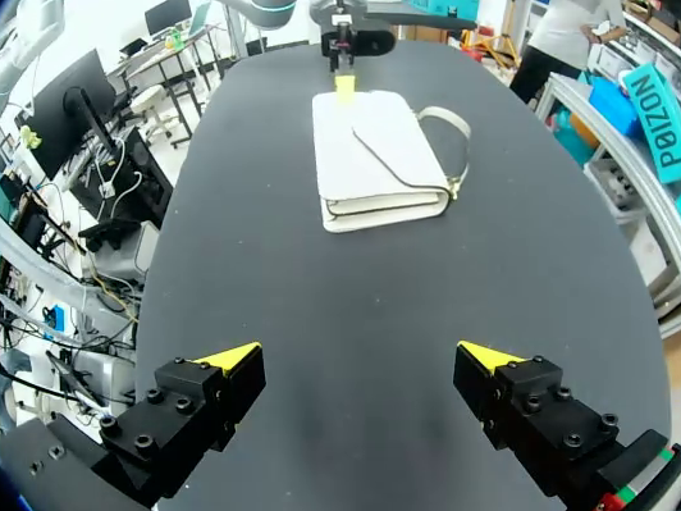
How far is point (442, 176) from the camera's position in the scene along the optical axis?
0.832 feet

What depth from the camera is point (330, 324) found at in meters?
0.24

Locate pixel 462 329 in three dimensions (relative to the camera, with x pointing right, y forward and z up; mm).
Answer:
(112, 226, -70)

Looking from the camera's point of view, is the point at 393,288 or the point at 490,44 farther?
the point at 490,44

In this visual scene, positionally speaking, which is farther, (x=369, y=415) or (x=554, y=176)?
(x=554, y=176)

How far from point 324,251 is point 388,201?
0.268ft

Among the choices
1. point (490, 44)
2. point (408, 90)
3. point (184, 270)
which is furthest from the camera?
point (490, 44)

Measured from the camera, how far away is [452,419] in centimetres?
18.7

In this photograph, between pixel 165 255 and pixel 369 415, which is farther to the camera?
pixel 165 255

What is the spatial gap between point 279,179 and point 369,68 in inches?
15.51

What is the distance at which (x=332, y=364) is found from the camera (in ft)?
0.73

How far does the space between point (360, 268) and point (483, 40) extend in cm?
365.4

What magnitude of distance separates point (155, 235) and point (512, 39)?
4.07 meters

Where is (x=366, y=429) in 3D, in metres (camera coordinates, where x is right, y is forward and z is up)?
(0.019, 0.191, -0.145)

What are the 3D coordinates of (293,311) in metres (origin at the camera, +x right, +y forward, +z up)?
(-0.044, 0.247, -0.053)

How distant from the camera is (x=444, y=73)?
494mm

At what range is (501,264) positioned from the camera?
0.26 m

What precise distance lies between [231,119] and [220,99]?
12.7 centimetres

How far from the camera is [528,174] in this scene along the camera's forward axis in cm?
32.0

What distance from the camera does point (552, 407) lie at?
0.164 ft

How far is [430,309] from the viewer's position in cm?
23.9

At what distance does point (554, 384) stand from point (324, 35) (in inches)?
17.74

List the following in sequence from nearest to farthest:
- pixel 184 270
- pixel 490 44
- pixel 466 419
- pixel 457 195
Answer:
pixel 466 419 < pixel 184 270 < pixel 457 195 < pixel 490 44
